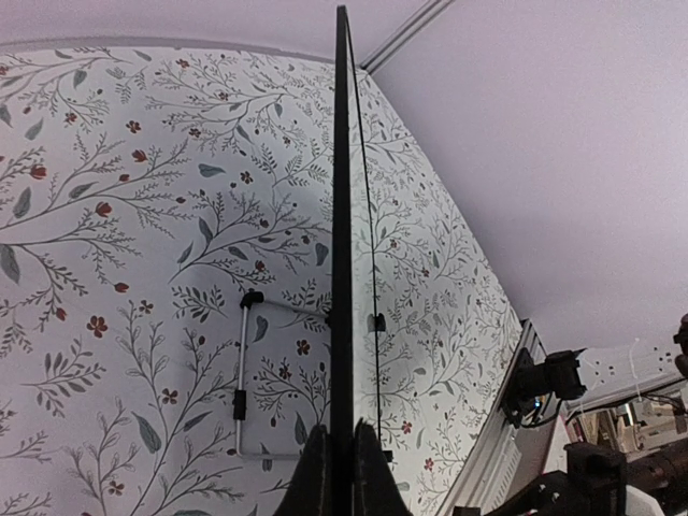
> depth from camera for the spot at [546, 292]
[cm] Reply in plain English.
About 74.0 centimeters.
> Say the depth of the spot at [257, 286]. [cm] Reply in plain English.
35.5 centimeters from the camera.
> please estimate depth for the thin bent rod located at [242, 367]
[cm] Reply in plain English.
I'd say 30.6 centimeters.
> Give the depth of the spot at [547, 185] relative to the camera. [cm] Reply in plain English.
Approximately 67.9 centimeters.
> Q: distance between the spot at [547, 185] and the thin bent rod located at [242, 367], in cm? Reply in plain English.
About 68.6 centimeters apart.
